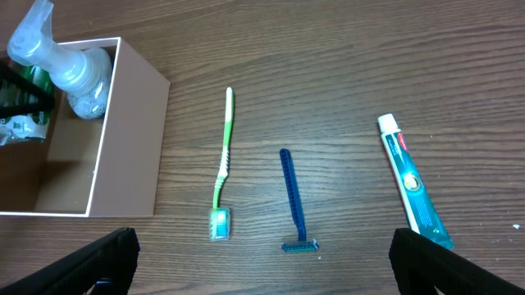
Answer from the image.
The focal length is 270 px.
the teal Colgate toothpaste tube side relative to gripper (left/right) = Right.
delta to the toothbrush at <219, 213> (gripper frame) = Left: 0.048 metres / down: 0.125 metres / forward: 0.172 metres.
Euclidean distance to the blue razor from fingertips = 0.207 metres.
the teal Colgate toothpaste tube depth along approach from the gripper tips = 0.135 metres.
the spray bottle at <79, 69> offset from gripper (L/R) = Left: 0.171 metres.
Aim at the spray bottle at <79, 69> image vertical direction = Up.
